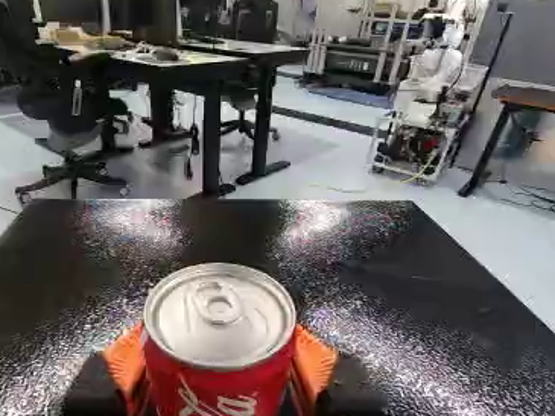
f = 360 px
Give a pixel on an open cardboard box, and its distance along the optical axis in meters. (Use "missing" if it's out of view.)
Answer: missing
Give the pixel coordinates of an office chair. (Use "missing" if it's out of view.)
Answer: 9,18
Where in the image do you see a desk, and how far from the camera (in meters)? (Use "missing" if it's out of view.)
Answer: 213,69, 1.7m
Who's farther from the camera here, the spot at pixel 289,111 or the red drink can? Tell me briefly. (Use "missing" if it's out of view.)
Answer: The spot at pixel 289,111, by depth.
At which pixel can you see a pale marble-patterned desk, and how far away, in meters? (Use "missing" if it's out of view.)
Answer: missing
